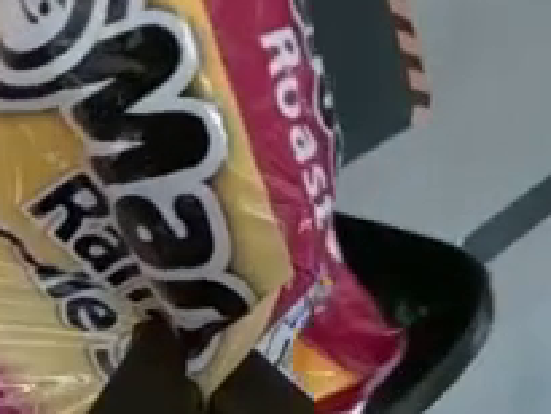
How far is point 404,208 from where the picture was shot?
151.4 cm

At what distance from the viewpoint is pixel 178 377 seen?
88mm

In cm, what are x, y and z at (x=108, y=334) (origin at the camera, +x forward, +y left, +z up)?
(10.5, 2.1, -1.6)

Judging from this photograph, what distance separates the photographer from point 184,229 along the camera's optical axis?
0.315ft

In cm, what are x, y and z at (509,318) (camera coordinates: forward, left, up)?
(171.0, -41.3, -20.4)

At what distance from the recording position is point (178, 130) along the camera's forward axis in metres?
0.09

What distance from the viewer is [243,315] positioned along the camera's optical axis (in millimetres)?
98

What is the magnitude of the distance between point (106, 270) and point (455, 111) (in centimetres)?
149.4

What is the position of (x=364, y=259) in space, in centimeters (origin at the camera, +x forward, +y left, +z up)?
(31.2, -2.8, -1.8)

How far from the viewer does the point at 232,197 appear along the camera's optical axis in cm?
9.5

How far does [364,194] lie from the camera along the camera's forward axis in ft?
4.78

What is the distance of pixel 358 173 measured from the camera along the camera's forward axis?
1444 millimetres

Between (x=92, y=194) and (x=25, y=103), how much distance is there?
13 mm

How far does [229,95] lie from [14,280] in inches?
1.38

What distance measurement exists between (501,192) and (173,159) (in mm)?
1604

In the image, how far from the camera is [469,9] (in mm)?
1537
